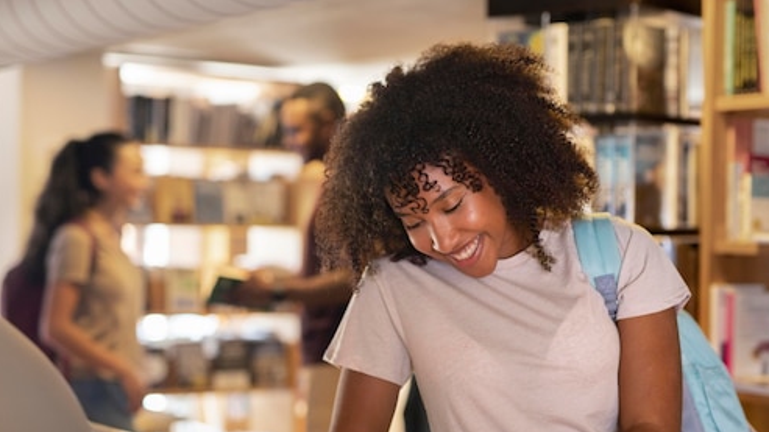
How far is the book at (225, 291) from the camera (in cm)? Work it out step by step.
Endpoints: (206, 298), (241, 298)
Actual size: about 8.5 cm
Apparent size = 241 - 206 = 35 px
Focal length: about 1180 px
Depth = focal length * actual size / apparent size = 1180 * 8.5 / 35 = 286.6 cm
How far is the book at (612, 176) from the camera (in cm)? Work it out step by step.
Endpoints: (615, 134), (614, 215)
Actual size: about 23.2 cm
Apparent size = sqrt((615 - 614)^2 + (215 - 134)^2) = 81 px
Depth = focal length * actual size / apparent size = 1180 * 23.2 / 81 = 338.0 cm
